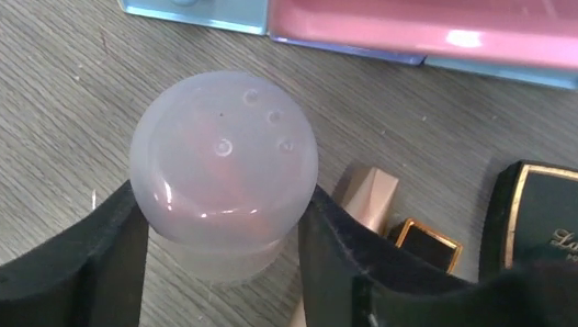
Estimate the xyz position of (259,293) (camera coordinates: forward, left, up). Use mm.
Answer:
(201, 13, -54)

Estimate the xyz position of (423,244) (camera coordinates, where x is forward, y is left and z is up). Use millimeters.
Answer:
(193, -51, -31)

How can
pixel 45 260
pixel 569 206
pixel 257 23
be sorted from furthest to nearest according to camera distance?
pixel 257 23 → pixel 569 206 → pixel 45 260

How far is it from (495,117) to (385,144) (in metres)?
0.06

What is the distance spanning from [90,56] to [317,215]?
0.17m

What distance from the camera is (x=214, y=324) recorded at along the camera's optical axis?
195mm

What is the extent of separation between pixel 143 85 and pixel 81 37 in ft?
0.14

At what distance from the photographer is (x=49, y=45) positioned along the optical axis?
22.5cm

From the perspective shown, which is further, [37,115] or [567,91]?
[567,91]

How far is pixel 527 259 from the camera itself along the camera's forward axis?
0.20 meters

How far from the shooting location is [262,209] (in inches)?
4.47

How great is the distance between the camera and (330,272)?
0.314ft

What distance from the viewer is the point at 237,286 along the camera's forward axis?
7.90 inches

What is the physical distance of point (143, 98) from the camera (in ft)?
0.73

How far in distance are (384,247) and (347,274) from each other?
0.049 ft

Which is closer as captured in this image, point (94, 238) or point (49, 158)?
point (94, 238)

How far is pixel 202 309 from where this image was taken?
197mm
